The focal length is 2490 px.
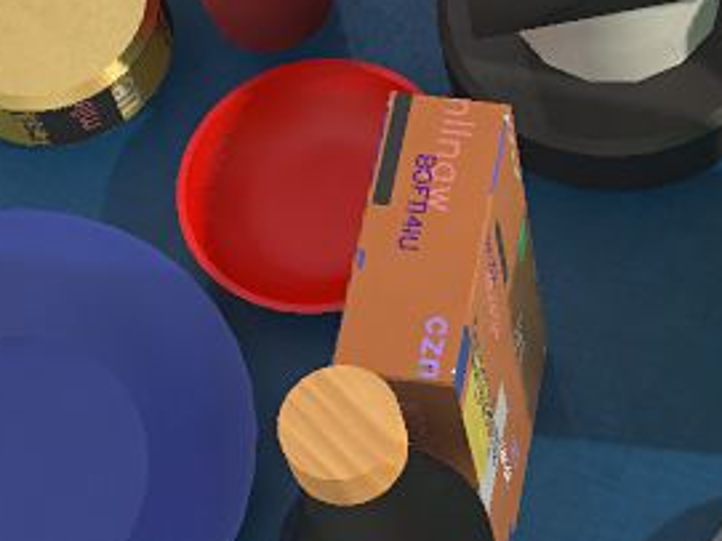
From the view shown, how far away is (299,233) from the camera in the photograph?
35.06 inches

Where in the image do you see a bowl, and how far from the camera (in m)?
(286,182), 0.900 m

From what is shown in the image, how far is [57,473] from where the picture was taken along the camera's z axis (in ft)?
2.830

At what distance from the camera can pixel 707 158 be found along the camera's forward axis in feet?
2.864

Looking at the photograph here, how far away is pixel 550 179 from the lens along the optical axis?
88.6cm
